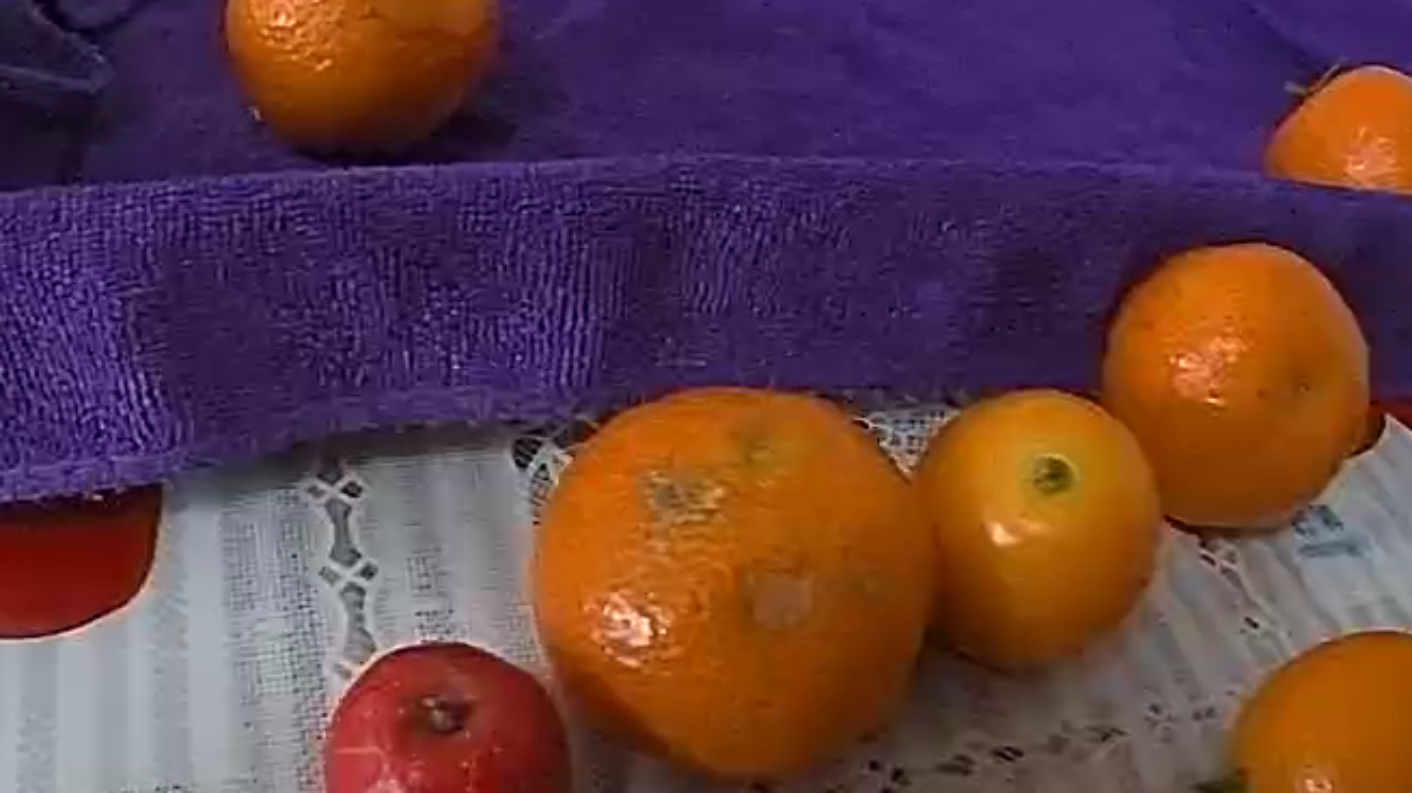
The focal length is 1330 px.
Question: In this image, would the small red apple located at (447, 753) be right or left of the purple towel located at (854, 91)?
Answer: Left

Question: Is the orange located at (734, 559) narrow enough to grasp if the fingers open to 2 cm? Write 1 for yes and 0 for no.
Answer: 0

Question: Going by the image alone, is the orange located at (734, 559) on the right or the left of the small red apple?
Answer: Right

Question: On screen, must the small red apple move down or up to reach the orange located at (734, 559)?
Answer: Up

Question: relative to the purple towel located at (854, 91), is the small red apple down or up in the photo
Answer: Down

